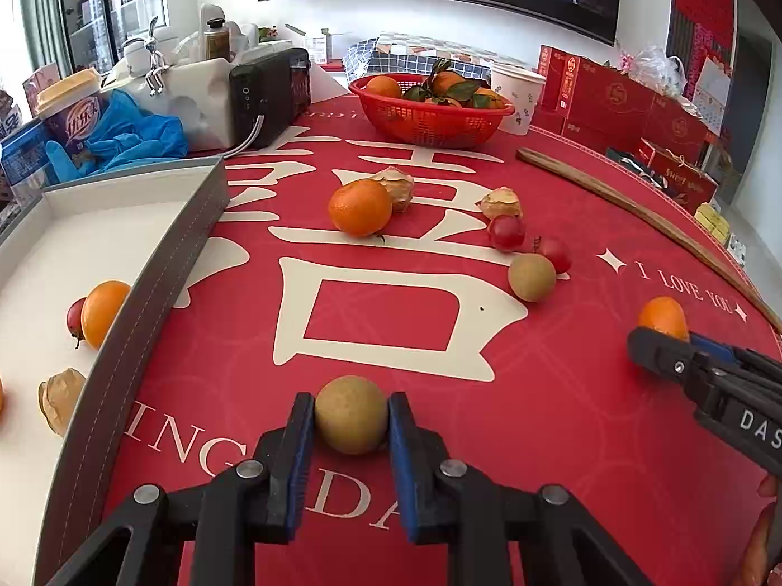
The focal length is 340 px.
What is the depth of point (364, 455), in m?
0.118
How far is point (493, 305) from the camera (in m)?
0.164
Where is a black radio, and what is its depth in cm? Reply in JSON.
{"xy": [269, 97], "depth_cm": 26.5}
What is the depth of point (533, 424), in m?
0.123
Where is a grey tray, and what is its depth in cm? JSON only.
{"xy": [157, 295], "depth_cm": 14.9}
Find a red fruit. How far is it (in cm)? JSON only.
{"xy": [76, 315], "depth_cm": 13.7}
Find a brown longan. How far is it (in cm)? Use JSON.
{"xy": [351, 422], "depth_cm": 10.5}
